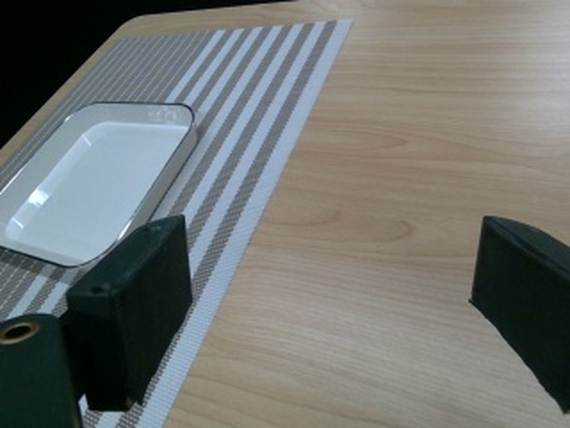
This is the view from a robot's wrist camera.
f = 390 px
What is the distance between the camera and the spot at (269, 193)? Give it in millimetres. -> The spot at (269, 193) sits about 253 millimetres away.
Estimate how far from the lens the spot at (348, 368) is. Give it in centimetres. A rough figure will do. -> 18 centimetres from the camera.
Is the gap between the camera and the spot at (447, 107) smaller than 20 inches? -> yep
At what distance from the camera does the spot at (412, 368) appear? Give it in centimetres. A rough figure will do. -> I'd say 17 centimetres.
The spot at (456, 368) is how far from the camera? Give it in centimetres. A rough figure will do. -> 16 centimetres.
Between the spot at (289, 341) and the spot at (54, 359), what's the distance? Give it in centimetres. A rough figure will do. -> Somewhere around 15 centimetres.
